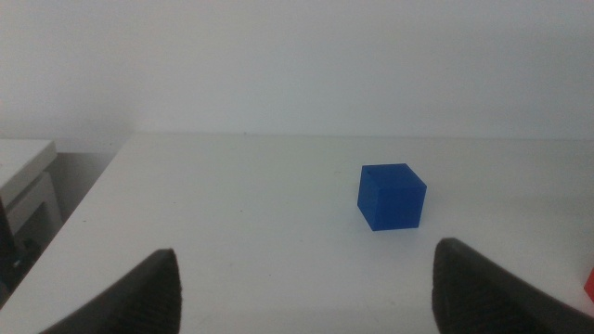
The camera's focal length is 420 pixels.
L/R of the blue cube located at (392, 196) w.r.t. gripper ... Right
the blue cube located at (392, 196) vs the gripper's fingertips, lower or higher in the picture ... Higher
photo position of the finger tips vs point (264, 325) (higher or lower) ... Higher
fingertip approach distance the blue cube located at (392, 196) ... 283 millimetres
